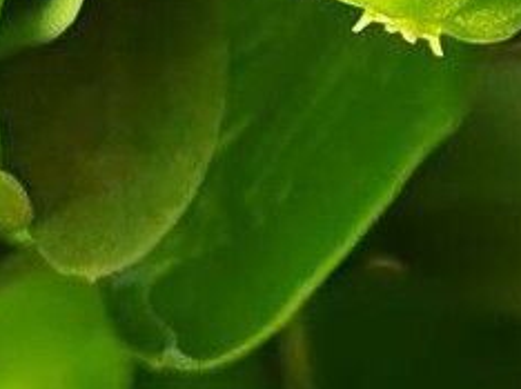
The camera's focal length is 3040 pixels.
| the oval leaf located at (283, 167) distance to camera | 13.4 centimetres. |
